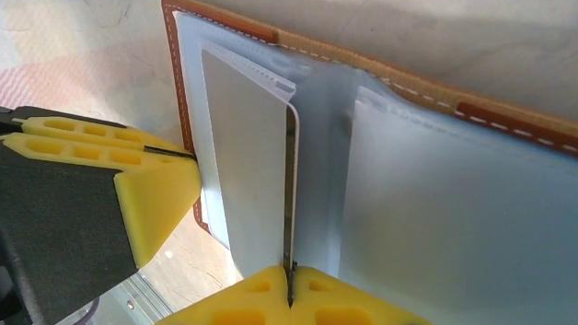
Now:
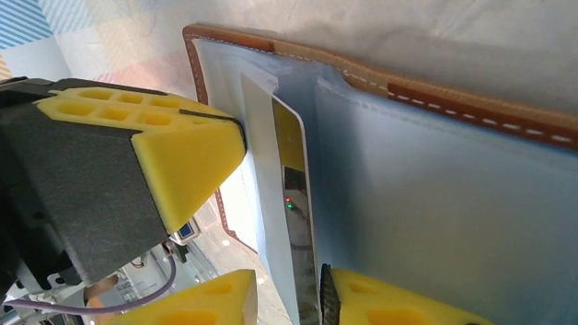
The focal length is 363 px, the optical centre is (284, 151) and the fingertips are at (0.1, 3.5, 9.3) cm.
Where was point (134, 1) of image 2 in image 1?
out of view
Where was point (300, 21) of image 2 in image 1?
[364, 26]
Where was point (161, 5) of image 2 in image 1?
out of view
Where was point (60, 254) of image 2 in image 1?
[2, 299]
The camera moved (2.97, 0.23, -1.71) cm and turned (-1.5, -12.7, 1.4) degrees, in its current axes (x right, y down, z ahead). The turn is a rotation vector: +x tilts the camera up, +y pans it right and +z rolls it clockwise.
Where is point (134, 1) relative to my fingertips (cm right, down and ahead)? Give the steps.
Same point in image 1: out of view, so can't triangulate
Depth by eye: about 18.1 cm
Right of the camera: about -7.6 cm
Down from the camera: about -7.6 cm
From the fingertips = (right, down, depth) - fingertips = (-7.6, -7.6, 18.1) - (0.1, 3.5, 9.3) = (-7.7, -11.1, 8.8) cm
Would the fingertips close on that exact spot? no
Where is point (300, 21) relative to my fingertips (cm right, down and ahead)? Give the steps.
Same point in image 1: (364, 26)
Lens distortion: small
With the camera's turn undone = (364, 26) rotated by (1.5, 12.7, -1.4) degrees = (452, 2)
Shift in x = 452 - 300 = 152 px
Pixels from centre = 452 - 284 = 168 px
Depth = (focal length * move right - pixels from centre * move ahead) / shift = (363 * 2.97 - 168 * (-1.71)) / 152 = (1078.11 - (-287.28)) / 152 = 1365.39 / 152 = 9.0 cm
Right of the camera = (x - centre x) * depth / focal length = (300 - 284) * 9.0 / 363 = 0.4 cm
Down from the camera = (y - centre y) * depth / focal length = (21 - 151) * 9.0 / 363 = -3.2 cm
From the fingertips = (right, down, depth) - fingertips = (0.4, -3.2, 9.0) - (0.1, 3.5, 9.3) = (0.3, -6.7, -0.3) cm
Would the fingertips close on that exact spot? no
